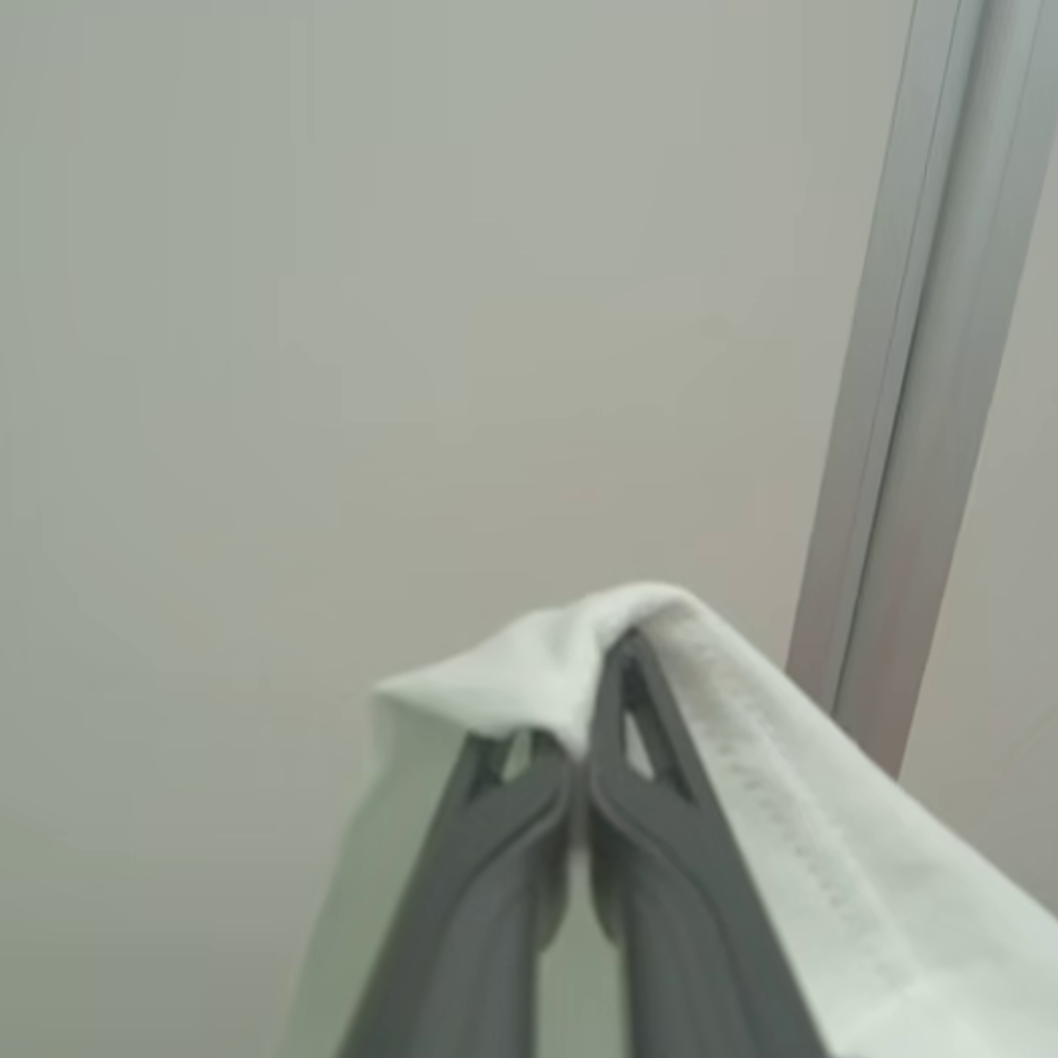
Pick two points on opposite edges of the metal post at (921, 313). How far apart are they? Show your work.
Actual size ≈ 6.4 cm
Edge pixels: (857, 301), (1008, 331)
Size in the image = √((1008 - 857)² + (331 - 301)²) = 154 px
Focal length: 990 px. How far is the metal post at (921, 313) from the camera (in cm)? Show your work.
Distance = focal length × actual size / size in the image = 990 × 6.4 / 154 = 41.1 cm
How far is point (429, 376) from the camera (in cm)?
38.3
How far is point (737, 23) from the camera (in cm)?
36.9
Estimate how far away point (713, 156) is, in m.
0.38
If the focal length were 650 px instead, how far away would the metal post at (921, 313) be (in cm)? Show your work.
Distance = focal length × actual size / size in the image = 650 × 6.4 / 154 = 27.0 cm
